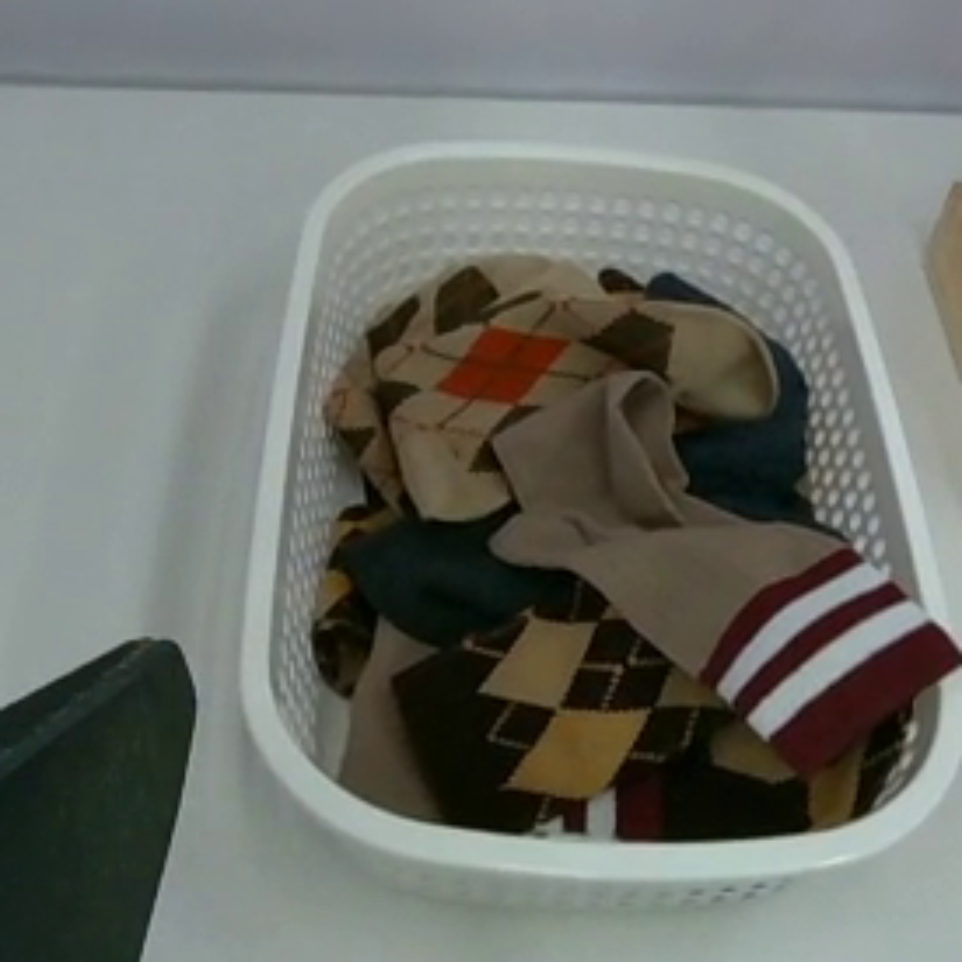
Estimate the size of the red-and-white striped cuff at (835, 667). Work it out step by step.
Real size ≈ 5.7 cm
Edges: (759, 591), (882, 714)
Size in pixels = √((882 − 759)² + (714 − 591)²) = 174 px
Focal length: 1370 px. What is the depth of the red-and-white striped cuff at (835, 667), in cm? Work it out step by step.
Depth = focal length × real size ÷ size in pixels = 1370 × 5.7 ÷ 174 = 44.9 cm
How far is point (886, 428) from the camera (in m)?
0.537
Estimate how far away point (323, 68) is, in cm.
80.7
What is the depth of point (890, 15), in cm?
82.8
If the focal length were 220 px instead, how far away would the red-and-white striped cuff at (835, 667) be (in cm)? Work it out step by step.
Depth = focal length × real size ÷ size in pixels = 220 × 5.7 ÷ 174 = 7.2 cm
